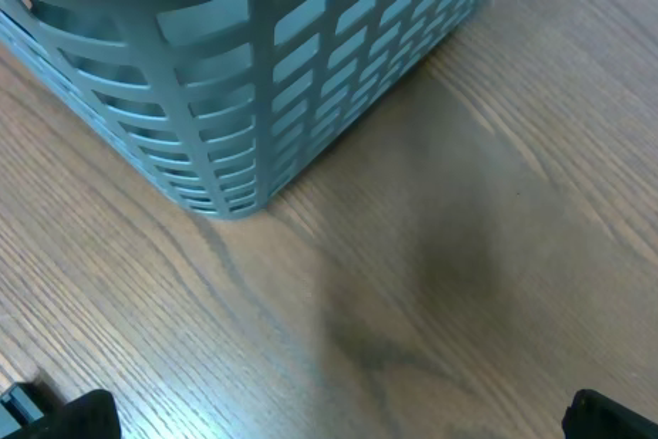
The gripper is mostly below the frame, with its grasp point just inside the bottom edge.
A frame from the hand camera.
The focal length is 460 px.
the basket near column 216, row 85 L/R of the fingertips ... Left
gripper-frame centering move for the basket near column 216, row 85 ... 0.04 meters to the left; 0.06 meters up
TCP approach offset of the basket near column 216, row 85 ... 0.10 meters
